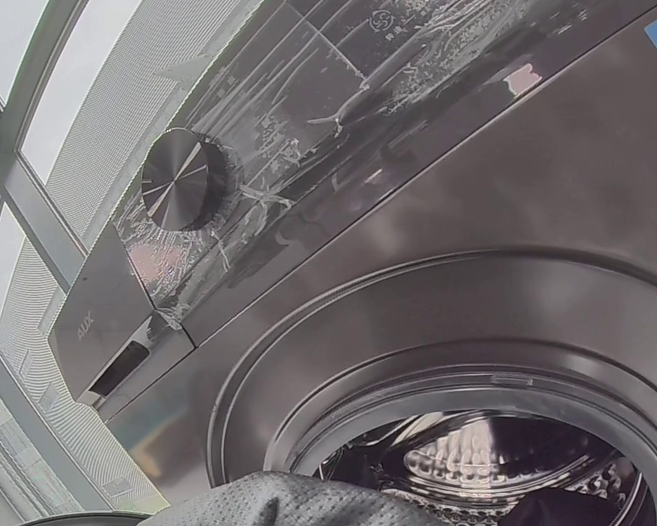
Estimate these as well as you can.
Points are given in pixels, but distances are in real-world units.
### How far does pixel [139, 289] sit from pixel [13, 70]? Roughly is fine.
About 72 inches apart.

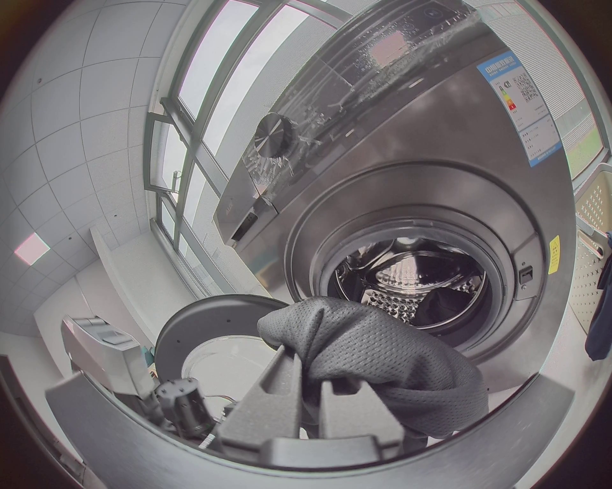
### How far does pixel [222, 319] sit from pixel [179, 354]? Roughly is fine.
About 5 inches apart.

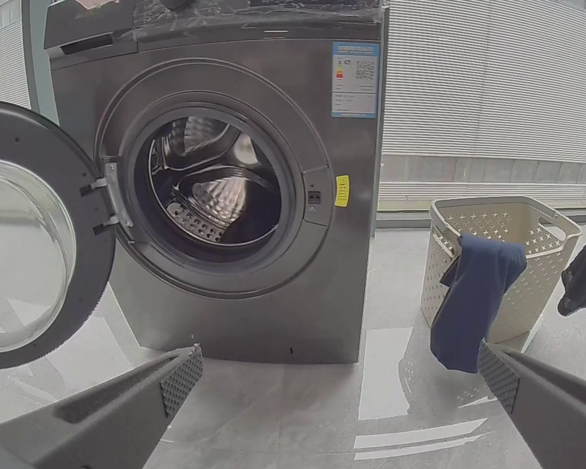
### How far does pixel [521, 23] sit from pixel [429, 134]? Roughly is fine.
About 26 inches apart.

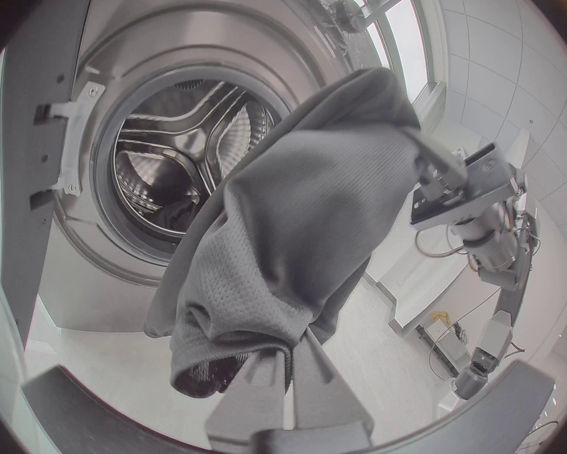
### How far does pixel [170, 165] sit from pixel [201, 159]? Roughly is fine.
About 4 inches apart.

